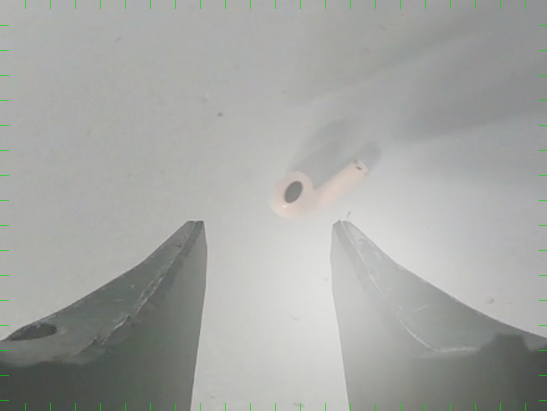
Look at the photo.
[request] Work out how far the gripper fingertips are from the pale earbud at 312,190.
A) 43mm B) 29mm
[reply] B
